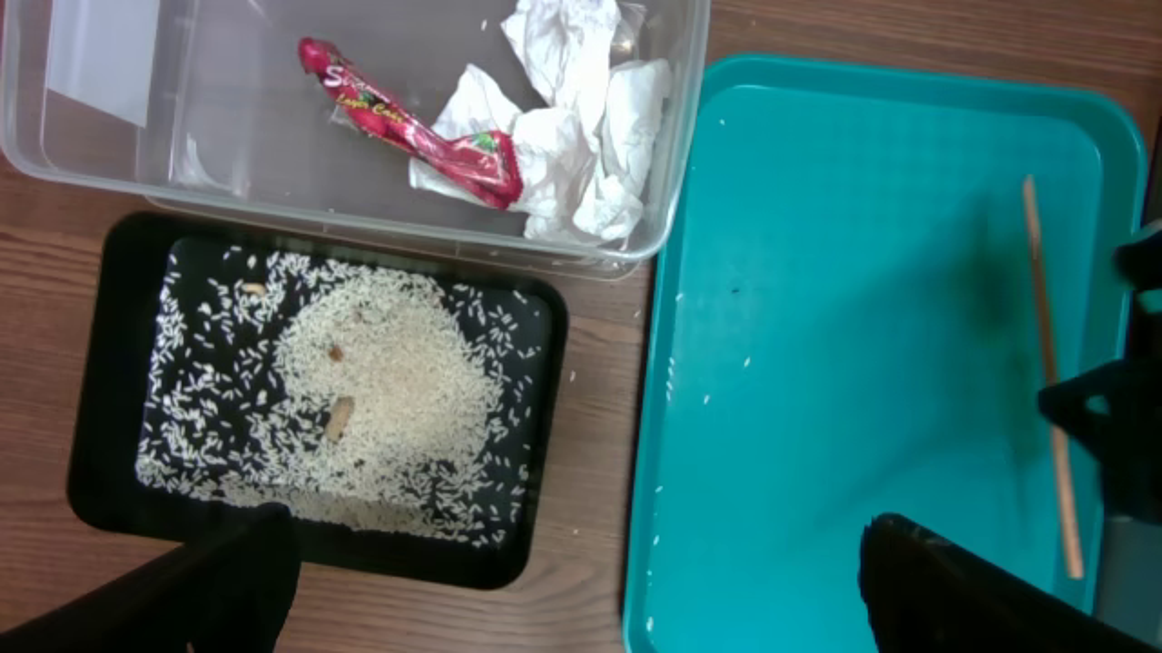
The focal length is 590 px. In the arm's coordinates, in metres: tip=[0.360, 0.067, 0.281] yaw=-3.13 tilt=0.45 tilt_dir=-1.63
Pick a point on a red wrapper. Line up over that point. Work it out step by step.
Red wrapper: at (474, 160)
Where the gripper would land: (565, 377)
Error right in the picture ≈ -0.054 m
Error up in the picture ≈ 0.130 m
Picture right, in the arm's axes = (cos(yaw), sin(yaw)) = (cos(-3.13), sin(-3.13)) = (-1.000, -0.012)
Picture up, in the arm's axes = (-sin(yaw), cos(yaw)) = (0.012, -1.000)
Move = error right × picture right + error up × picture up = -0.054 × (-1.000, -0.012) + 0.130 × (0.012, -1.000) = (0.056, -0.129) m
Goal = tip + move = (0.360, 0.067) + (0.056, -0.129) = (0.416, -0.062) m
Distance to move = √(0.056² + (-0.129)²) = 0.141 m
Lined up to begin with (within 0.02 m)? 0.141 ≥ 0.02, so no
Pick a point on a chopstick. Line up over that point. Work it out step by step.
Chopstick: at (1066, 505)
Where the gripper would land: (565, 377)
Error right in the picture ≈ 0.323 m
Error up in the picture ≈ -0.080 m
Picture right, in the arm's axes = (cos(yaw), sin(yaw)) = (cos(-3.13), sin(-3.13)) = (-1.000, -0.012)
Picture up, in the arm's axes = (-sin(yaw), cos(yaw)) = (0.012, -1.000)
Move = error right × picture right + error up × picture up = 0.323 × (-1.000, -0.012) + (-0.080) × (0.012, -1.000) = (-0.324, 0.076) m
Goal = tip + move = (0.360, 0.067) + (-0.324, 0.076) = (0.036, 0.143) m
Distance to move = √((-0.324)² + 0.076²) = 0.333 m
Lined up to begin with (within 0.02 m)? 0.333 ≥ 0.02, so no
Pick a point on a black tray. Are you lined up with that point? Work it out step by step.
Black tray: at (122, 506)
Where the gripper would land: (565, 377)
Error right in the picture ≈ -0.281 m
Error up in the picture ≈ -0.083 m
Picture right, in the arm's axes = (cos(yaw), sin(yaw)) = (cos(-3.13), sin(-3.13)) = (-1.000, -0.012)
Picture up, in the arm's axes = (-sin(yaw), cos(yaw)) = (0.012, -1.000)
Move = error right × picture right + error up × picture up = -0.281 × (-1.000, -0.012) + (-0.083) × (0.012, -1.000) = (0.280, 0.086) m
Goal = tip + move = (0.360, 0.067) + (0.280, 0.086) = (0.640, 0.153) m
Distance to move = √(0.280² + 0.086²) = 0.293 m
Lined up (within 0.02 m)? 0.293 ≥ 0.02, so no
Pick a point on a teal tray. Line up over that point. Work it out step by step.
Teal tray: at (845, 363)
Where the gripper would land: (565, 377)
Error right in the picture ≈ 0.183 m
Error up in the picture ≈ 0.010 m
Picture right, in the arm's axes = (cos(yaw), sin(yaw)) = (cos(-3.13), sin(-3.13)) = (-1.000, -0.012)
Picture up, in the arm's axes = (-sin(yaw), cos(yaw)) = (0.012, -1.000)
Move = error right × picture right + error up × picture up = 0.183 × (-1.000, -0.012) + 0.010 × (0.012, -1.000) = (-0.183, -0.012) m
Goal = tip + move = (0.360, 0.067) + (-0.183, -0.012) = (0.177, 0.055) m
Distance to move = √((-0.183)² + (-0.012)²) = 0.183 m
Lined up to begin with (within 0.02 m)? 0.183 ≥ 0.02, so no
